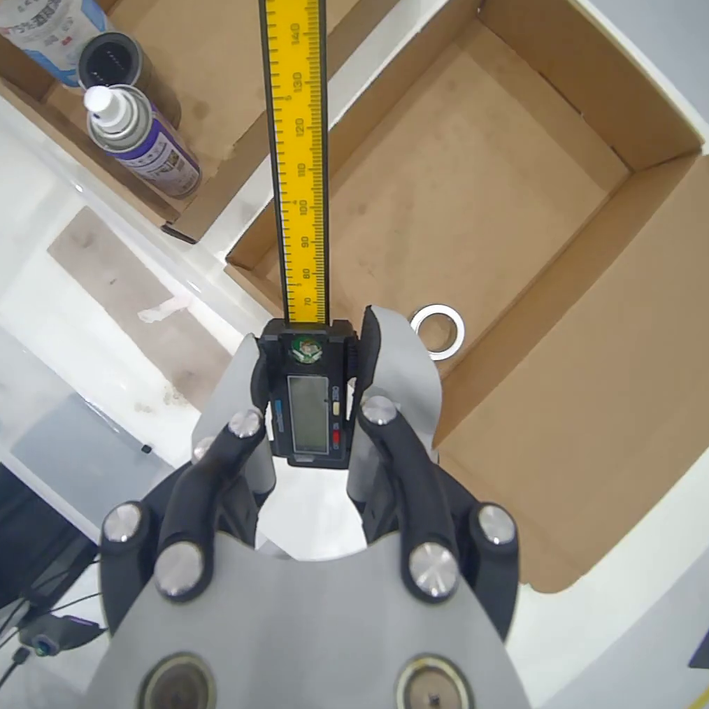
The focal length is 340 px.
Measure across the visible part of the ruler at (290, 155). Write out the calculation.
Actual span ~ 1.6 cm
Endpoints: (271, 156), (326, 155)
Span in pixels = sqrt((326 - 271)**2 + (156 - 155)**2) = 55 px
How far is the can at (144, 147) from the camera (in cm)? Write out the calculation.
Actual span ~ 4.2 cm
Endpoints: (127, 168), (167, 121)
Span in pixels = sqrt((167 - 127)**2 + (168 - 121)**2) = 62 px
Distance = focal length * actual span / span in pixels = 340 * 4.2 / 62 = 23.0 cm
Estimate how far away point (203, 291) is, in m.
0.306
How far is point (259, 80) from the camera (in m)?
0.283
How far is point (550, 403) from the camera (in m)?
0.260
